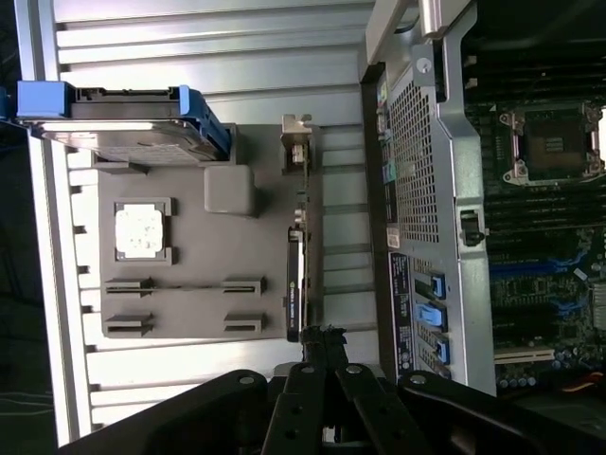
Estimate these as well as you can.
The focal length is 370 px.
**Tell me the distance from the viewpoint to the spot at column 62, row 176. (in m)**
0.367 m

**depth check: the spot at column 308, row 102 vs the spot at column 19, row 433, which is farther**
The spot at column 19, row 433

**what is the distance from camera to the spot at column 396, row 320 minus the distance to the spot at column 203, row 115
(in m)**
0.134 m

**Along the viewing direction, how far away is the spot at column 80, row 282 (m)?**
0.370 m

**Range to the spot at column 387, row 342 (m)?**
0.359 m

**How far apart are the spot at column 396, row 320 and the spot at column 203, row 115 in real space, point to point (m)?**
0.254 m

**Between the spot at column 308, row 102 and the spot at column 62, row 176, what's the distance (m)?**
0.255 m

**How far off is the spot at column 19, row 433 from the spot at column 387, row 342 (m)?**
1.458 m

